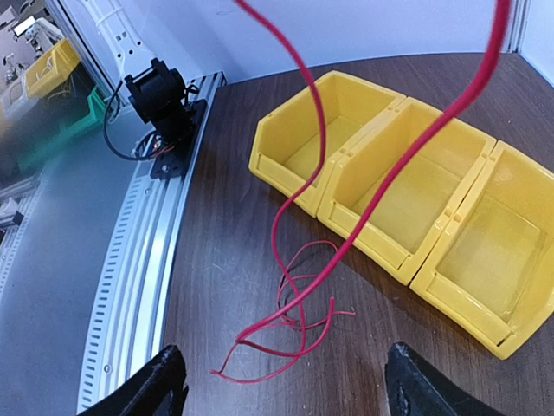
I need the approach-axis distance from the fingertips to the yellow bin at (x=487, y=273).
Approximately 5.5 inches.
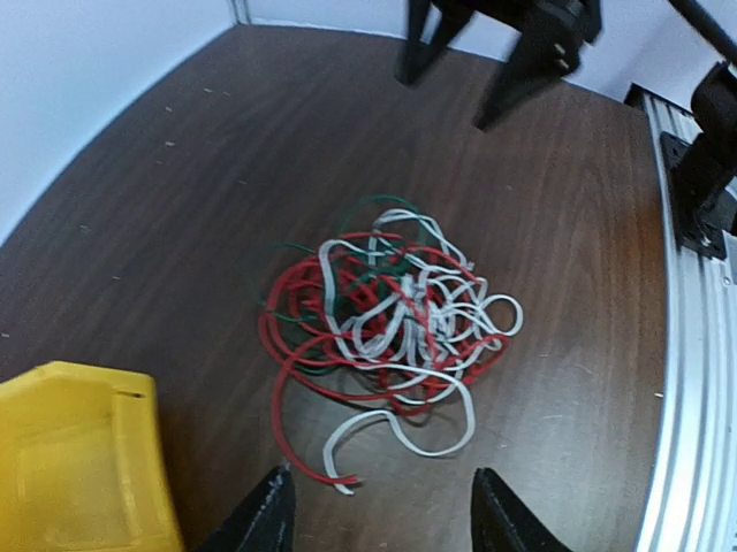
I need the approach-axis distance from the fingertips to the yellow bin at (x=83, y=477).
Approximately 2.5 inches.
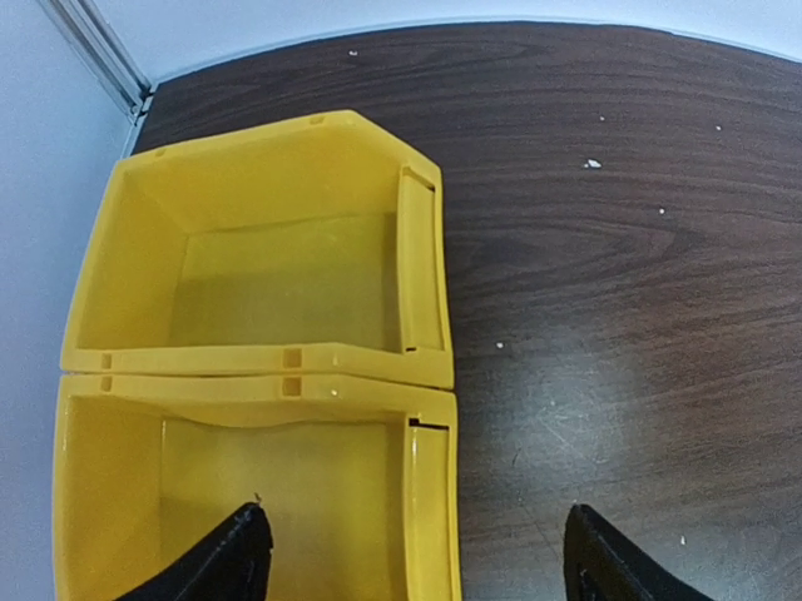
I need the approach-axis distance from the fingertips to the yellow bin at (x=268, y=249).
Approximately 7.0 inches.
